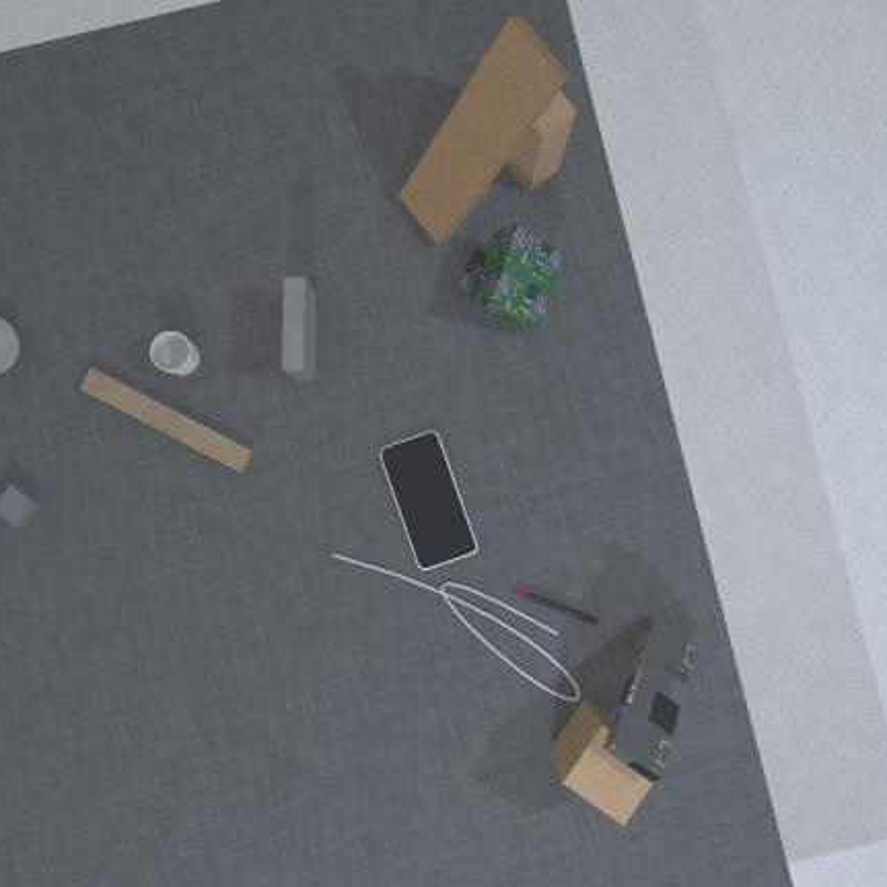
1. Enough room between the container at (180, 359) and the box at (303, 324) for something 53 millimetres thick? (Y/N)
Y
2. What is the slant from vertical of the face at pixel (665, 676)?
49 degrees
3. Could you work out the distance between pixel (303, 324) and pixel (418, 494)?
222 millimetres
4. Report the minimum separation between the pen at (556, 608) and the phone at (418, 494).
58 millimetres
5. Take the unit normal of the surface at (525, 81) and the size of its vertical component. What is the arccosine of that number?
50 degrees
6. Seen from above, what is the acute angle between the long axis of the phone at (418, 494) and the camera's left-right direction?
71 degrees
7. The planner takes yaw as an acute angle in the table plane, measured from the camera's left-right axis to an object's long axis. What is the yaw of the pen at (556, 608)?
20 degrees
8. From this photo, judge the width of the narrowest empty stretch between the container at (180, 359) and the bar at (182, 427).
36 millimetres
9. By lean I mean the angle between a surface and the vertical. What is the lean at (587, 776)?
90 degrees
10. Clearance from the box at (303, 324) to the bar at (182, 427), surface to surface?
93 millimetres
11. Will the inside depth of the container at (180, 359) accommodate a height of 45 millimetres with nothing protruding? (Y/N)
N
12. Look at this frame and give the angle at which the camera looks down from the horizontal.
85 degrees
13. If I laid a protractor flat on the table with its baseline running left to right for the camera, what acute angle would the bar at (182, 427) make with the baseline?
27 degrees
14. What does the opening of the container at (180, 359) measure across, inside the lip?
41 millimetres
